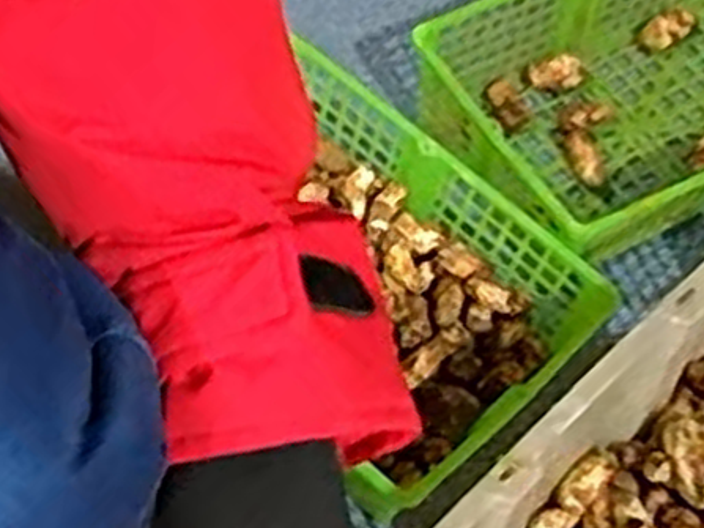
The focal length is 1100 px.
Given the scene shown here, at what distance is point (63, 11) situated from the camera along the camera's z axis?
13.32 inches

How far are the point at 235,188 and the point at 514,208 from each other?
0.46 metres

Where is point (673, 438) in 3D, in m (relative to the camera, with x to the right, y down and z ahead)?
(0.203, 0.112, 0.733)

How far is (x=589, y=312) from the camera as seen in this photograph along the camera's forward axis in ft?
2.57

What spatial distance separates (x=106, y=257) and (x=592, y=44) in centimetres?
73.0

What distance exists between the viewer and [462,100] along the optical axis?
2.766ft

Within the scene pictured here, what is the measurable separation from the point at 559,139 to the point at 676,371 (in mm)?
213

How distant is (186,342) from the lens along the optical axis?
0.34m

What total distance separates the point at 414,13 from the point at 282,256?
718 millimetres

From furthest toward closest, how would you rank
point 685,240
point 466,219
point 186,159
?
point 685,240
point 466,219
point 186,159

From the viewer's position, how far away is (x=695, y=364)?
82.2 cm

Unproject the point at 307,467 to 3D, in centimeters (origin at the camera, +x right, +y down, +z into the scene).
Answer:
(-1.5, 6.9, 37.6)

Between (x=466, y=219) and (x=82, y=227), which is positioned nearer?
(x=82, y=227)

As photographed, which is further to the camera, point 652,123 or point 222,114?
point 652,123

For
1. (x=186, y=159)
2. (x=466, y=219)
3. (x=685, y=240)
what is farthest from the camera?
(x=685, y=240)

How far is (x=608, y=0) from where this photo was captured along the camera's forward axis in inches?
38.83

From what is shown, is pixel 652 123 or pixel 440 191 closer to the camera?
pixel 440 191

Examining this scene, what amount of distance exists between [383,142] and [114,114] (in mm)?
502

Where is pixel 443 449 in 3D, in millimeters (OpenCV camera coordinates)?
(59, 123, 737)

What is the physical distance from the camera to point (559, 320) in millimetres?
801

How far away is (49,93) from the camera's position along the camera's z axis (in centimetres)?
33.9

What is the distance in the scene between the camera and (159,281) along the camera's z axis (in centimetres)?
34.6
